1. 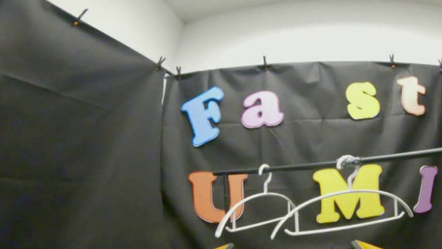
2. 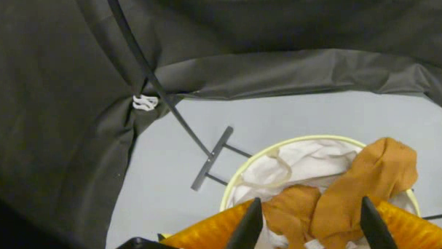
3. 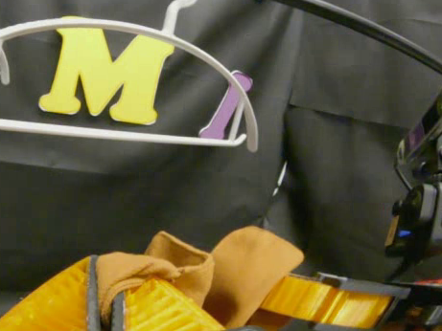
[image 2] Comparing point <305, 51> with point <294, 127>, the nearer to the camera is point <305, 51>.
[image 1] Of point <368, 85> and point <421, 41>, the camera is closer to point <368, 85>.
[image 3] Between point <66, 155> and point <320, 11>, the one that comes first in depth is point <320, 11>.
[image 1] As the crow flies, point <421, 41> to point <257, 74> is 1404 millimetres.
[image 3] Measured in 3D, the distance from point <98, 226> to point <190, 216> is 291 millimetres.
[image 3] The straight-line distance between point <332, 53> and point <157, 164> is 675 millimetres.
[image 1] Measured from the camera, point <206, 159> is 1076 millimetres away.
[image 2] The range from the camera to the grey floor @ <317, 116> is 945 millimetres.
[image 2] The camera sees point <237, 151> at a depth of 982 millimetres.
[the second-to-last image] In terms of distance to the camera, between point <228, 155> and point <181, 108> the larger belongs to point <181, 108>.
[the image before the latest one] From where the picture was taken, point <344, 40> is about 646 millimetres away.
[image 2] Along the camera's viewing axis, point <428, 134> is 722 millimetres out.
